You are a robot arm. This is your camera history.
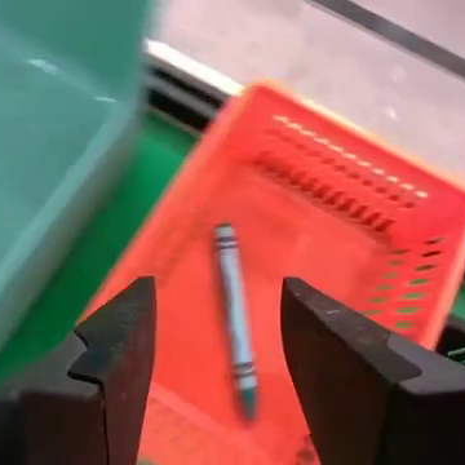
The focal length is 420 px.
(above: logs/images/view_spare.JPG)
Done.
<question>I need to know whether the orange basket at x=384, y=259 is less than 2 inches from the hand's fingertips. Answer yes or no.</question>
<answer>No</answer>
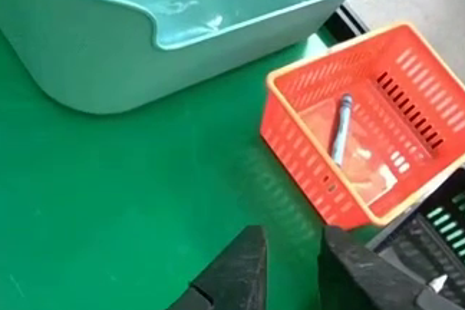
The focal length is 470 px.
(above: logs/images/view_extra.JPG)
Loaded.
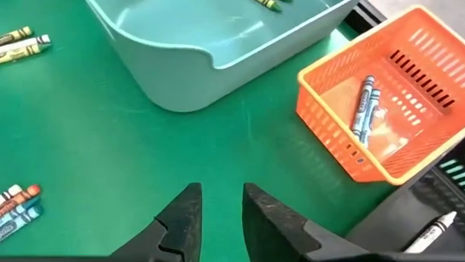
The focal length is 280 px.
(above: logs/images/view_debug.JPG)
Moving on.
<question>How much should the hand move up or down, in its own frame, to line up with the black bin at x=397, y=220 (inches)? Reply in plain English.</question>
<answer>Approximately 3 inches down.</answer>
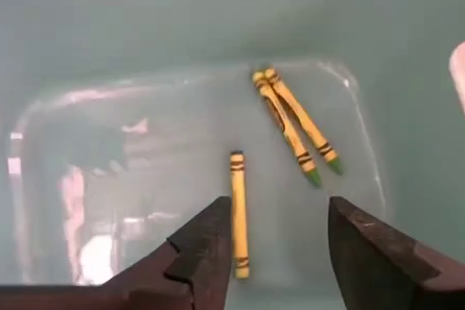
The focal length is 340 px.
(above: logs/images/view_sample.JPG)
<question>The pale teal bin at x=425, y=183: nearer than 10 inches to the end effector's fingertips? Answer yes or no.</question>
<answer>Yes</answer>
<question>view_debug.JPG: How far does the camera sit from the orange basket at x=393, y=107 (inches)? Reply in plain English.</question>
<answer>11 inches.</answer>
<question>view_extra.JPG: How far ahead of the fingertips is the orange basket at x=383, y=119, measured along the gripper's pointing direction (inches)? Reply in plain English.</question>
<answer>Roughly 11 inches.</answer>
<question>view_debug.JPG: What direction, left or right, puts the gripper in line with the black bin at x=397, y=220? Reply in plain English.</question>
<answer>Confirmed: right.</answer>
